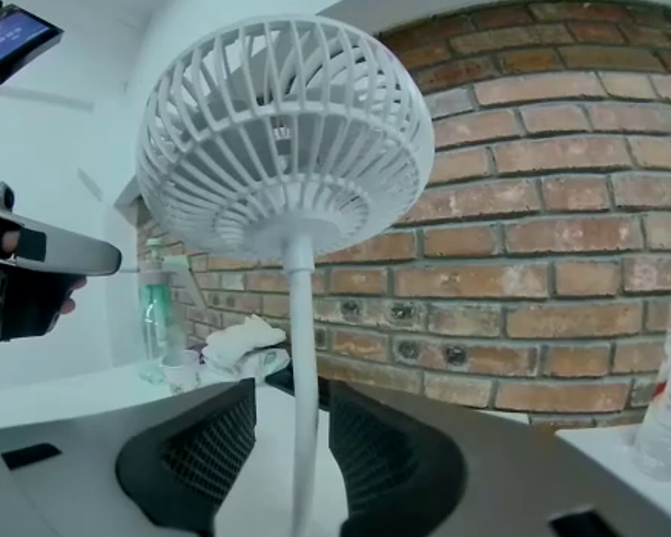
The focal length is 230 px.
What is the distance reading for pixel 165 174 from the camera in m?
0.075

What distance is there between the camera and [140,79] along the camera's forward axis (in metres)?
0.772

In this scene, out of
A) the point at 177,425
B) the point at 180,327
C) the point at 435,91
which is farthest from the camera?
the point at 180,327

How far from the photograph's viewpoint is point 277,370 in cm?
45.4

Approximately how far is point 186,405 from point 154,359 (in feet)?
1.588

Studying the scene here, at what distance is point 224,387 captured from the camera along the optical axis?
90mm

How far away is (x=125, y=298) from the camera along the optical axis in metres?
0.973

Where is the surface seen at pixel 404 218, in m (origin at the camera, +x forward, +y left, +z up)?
(0.388, -0.117, 0.082)

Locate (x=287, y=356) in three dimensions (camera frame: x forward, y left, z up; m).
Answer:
(0.489, 0.101, -0.198)

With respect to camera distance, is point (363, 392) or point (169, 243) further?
point (169, 243)

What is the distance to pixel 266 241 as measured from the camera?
10.4 cm

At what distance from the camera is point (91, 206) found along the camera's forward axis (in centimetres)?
84.2

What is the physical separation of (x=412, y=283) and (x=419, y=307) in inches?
1.63

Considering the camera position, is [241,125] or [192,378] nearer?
[241,125]

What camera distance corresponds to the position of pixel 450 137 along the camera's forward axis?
34.7cm

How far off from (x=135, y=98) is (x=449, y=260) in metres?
1.552

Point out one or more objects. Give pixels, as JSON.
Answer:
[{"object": "thin white stem", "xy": [300, 393]}]

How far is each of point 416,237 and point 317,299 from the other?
0.730 feet
